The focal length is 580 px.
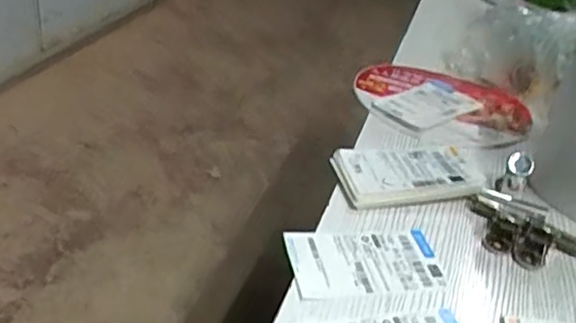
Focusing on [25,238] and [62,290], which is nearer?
[62,290]

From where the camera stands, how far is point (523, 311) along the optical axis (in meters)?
0.467

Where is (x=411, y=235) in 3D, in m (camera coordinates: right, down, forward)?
(0.112, 0.067, 0.531)

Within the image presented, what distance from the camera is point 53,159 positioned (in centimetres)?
163.4

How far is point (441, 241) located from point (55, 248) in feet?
3.519

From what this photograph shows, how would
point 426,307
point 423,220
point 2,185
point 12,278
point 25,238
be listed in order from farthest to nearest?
point 2,185 → point 25,238 → point 12,278 → point 423,220 → point 426,307

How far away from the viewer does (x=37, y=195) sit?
1.521 meters

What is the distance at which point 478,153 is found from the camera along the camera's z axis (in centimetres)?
68.4

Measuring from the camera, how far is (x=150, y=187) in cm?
159.5

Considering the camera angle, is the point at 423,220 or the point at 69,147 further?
the point at 69,147

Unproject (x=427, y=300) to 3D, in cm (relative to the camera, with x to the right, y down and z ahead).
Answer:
(11.2, 11.2, 47.1)

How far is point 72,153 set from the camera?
1.678m

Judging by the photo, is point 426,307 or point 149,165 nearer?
point 426,307

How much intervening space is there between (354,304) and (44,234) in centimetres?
113.6

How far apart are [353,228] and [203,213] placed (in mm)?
1089

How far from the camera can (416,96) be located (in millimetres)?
771

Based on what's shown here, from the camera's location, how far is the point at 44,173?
5.190 ft

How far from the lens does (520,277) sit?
1.654 ft

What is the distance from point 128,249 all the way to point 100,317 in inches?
9.90

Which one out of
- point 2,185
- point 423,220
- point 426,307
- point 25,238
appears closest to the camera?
point 426,307

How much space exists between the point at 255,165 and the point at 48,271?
0.629 m

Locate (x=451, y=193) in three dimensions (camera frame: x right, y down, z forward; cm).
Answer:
(16.3, 3.2, 58.5)

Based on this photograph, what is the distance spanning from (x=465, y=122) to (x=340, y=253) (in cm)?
31.2
